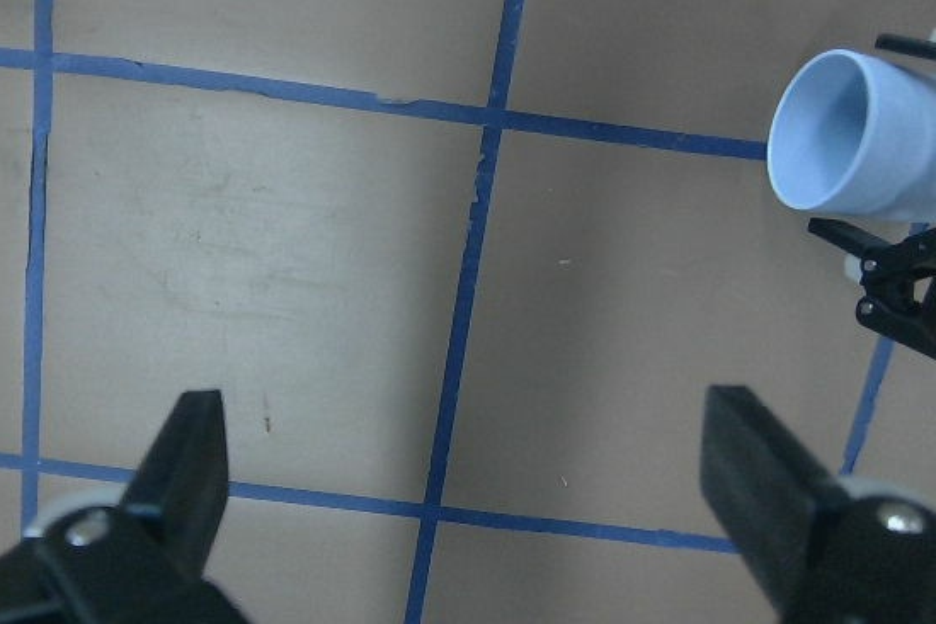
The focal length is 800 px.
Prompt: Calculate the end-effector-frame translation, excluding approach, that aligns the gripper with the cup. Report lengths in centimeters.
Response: Right: 20.1 centimetres / up: 2.9 centimetres

